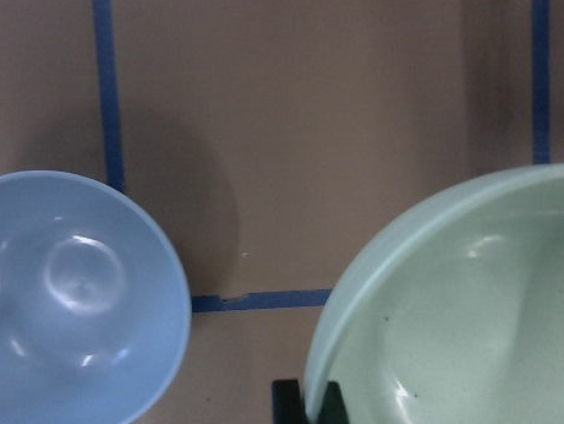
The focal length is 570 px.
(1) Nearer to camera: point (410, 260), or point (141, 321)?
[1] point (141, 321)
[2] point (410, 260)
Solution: 2
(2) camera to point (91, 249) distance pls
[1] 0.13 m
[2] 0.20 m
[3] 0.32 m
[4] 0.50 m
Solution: 3
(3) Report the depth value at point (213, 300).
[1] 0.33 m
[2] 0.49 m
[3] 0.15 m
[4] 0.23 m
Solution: 1
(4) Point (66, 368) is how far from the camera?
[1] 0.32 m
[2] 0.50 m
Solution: 1
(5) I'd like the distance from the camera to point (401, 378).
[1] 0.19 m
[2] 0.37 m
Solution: 1
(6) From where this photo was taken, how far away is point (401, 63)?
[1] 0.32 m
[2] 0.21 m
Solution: 1
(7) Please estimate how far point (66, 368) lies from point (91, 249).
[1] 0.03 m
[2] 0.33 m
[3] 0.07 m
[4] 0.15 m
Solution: 3
